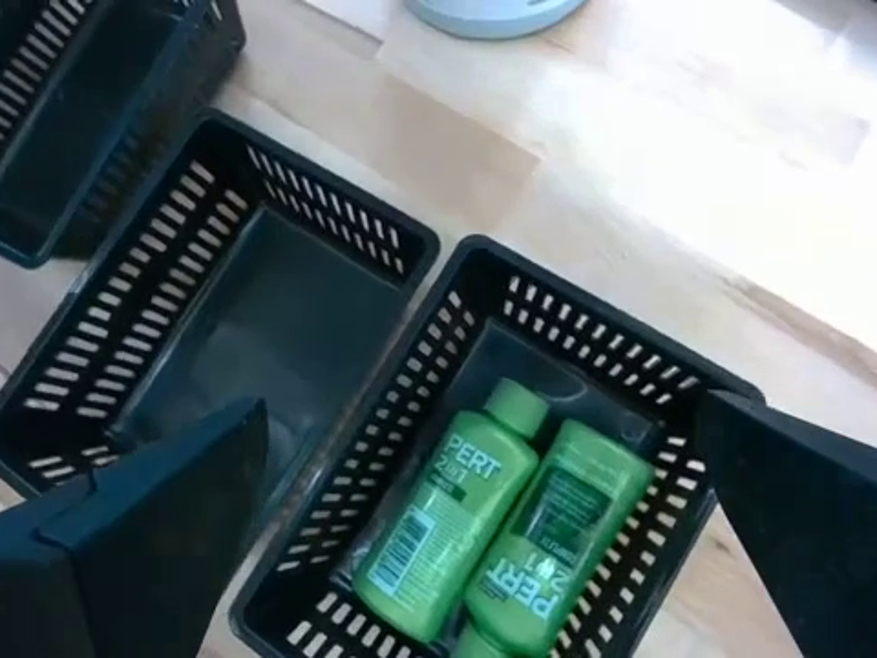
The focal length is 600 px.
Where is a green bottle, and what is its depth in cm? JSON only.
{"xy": [413, 573], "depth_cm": 20.9}
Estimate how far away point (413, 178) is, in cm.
27.1
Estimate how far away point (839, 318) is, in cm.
24.1
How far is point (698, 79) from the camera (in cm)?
26.6
